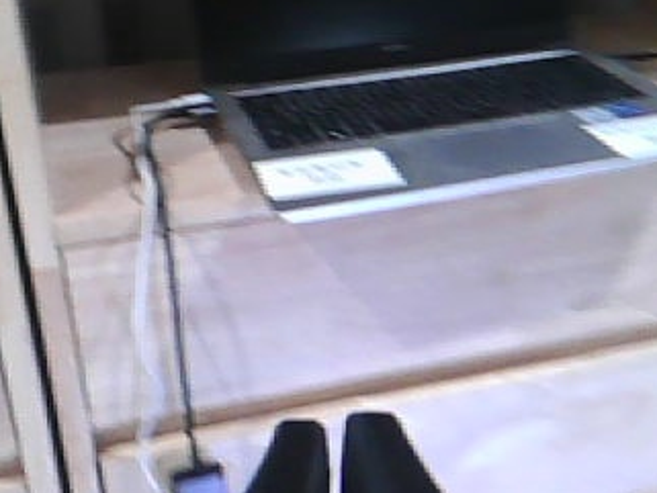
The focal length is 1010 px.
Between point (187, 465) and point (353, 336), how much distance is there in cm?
13.8

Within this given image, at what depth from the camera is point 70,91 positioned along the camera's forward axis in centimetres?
80.1

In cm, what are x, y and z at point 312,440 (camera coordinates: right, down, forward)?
(-0.2, 2.1, 10.9)

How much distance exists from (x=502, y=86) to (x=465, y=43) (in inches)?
3.44

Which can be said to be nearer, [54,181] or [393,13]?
[54,181]

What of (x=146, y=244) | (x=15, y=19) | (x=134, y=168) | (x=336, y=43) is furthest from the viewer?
(x=336, y=43)

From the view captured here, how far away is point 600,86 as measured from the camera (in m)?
0.724

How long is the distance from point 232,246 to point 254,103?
14.1cm

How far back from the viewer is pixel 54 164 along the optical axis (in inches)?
25.95

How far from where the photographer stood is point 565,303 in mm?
712

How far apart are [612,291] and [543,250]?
7.1cm

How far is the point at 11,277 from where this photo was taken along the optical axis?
23.19 inches

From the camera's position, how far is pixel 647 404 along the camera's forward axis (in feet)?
2.526

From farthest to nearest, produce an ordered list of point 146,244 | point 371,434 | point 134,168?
point 134,168
point 146,244
point 371,434

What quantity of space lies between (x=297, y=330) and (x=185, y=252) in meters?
0.095

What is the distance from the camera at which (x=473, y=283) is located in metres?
0.682

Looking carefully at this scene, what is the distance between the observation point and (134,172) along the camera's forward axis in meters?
0.648

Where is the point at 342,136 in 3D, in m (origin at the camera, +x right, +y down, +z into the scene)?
(0.009, -0.072, 0.657)

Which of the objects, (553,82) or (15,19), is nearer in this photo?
(15,19)

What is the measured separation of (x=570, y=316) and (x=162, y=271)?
0.963 feet

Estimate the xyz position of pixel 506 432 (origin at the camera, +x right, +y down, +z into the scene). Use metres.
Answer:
(0.130, 0.136, 0.742)

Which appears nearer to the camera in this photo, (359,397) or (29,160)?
(29,160)

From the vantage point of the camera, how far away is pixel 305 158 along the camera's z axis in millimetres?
627
